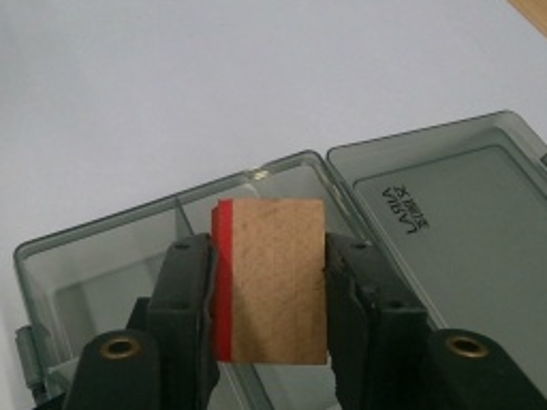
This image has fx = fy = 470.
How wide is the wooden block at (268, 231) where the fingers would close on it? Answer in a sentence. The width of the wooden block at (268, 231) is 19mm.
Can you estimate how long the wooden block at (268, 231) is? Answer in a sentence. Taking its longest dimension, the wooden block at (268, 231) measures about 29mm.
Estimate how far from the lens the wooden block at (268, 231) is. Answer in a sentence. The scene depth at the wooden block at (268, 231) is 84mm.
